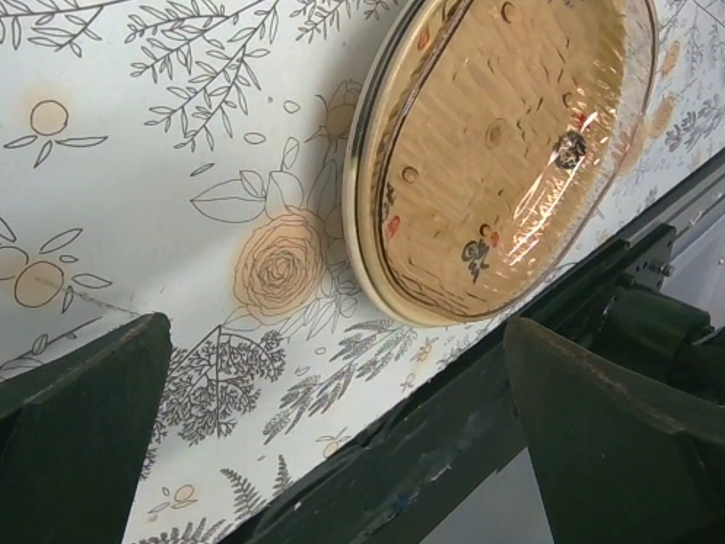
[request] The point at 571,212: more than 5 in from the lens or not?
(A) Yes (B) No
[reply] A
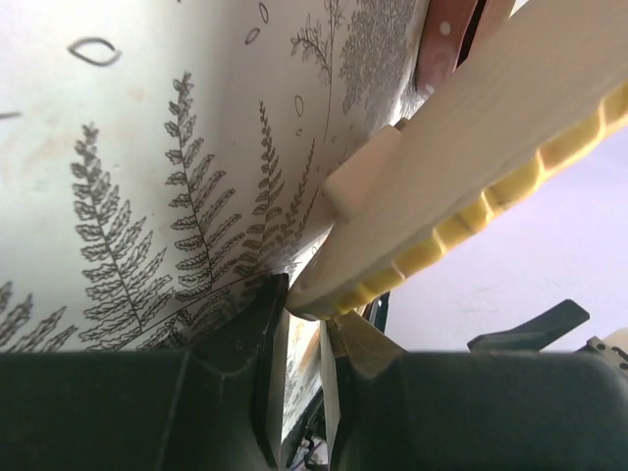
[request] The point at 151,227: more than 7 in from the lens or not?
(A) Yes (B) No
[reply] B
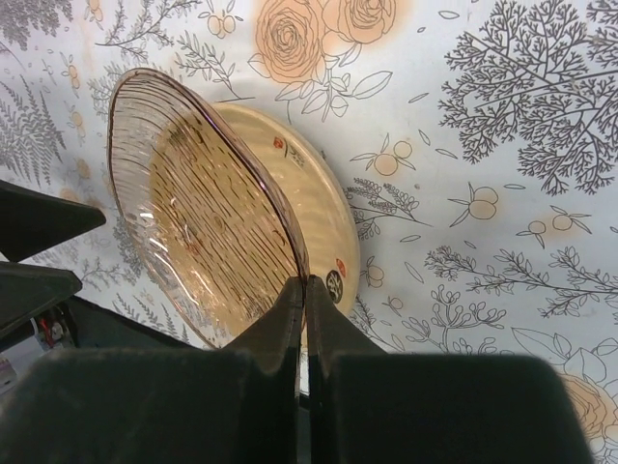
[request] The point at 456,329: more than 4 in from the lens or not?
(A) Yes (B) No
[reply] A
